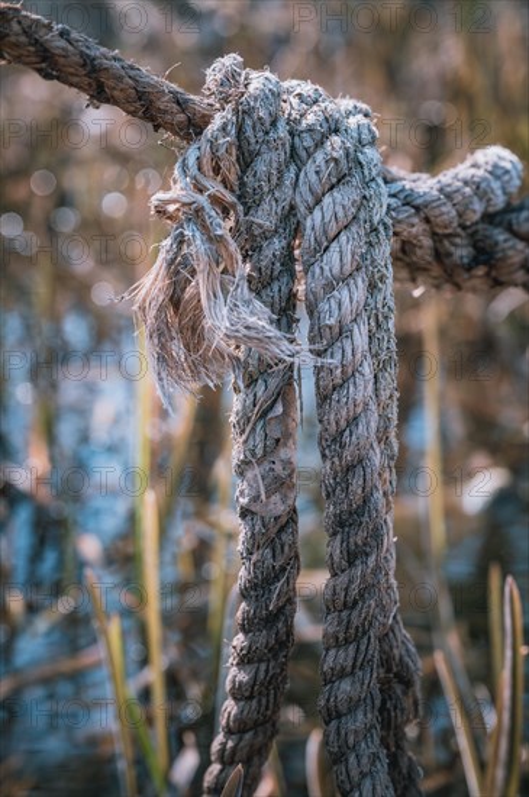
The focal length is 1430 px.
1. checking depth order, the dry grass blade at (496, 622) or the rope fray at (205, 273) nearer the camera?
The rope fray
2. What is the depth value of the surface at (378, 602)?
66.3cm
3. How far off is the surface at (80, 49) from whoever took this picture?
68.3cm
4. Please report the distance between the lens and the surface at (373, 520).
64.9cm
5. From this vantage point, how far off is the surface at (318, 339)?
64.6cm
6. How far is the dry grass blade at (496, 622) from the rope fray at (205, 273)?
37.4cm
